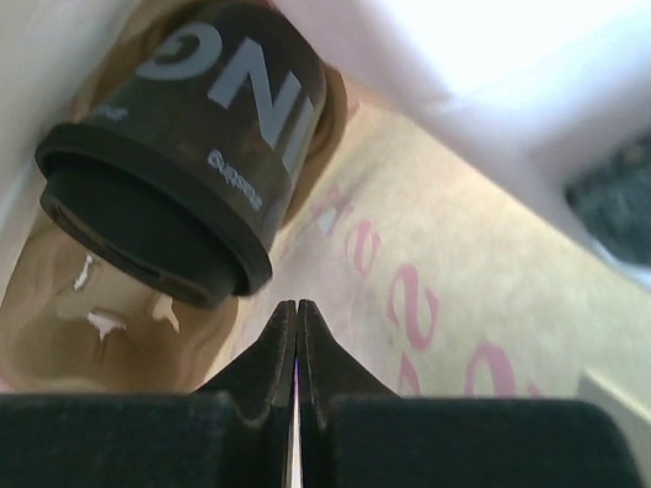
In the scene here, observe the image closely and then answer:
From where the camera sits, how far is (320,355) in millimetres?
97

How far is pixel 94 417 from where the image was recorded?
3.2 cm

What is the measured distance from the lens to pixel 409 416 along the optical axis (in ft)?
0.109

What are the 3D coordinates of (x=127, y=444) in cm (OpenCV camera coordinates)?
(-1.3, 1.3, 3.1)

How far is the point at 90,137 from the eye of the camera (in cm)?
10.5

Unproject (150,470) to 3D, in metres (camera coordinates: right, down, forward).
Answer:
(-0.011, 0.014, 0.030)

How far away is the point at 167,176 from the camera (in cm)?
10.5

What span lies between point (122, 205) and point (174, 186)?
15 millimetres

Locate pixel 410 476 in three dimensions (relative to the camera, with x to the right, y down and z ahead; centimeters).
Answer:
(0.5, 1.5, 3.1)

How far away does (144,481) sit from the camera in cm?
3.0

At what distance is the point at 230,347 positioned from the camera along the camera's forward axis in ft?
0.693

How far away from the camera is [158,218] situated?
4.40 inches

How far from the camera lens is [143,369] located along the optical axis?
0.209 m

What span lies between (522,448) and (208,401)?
2.1cm

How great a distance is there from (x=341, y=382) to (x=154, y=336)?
14.9cm

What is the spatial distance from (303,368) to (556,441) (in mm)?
64
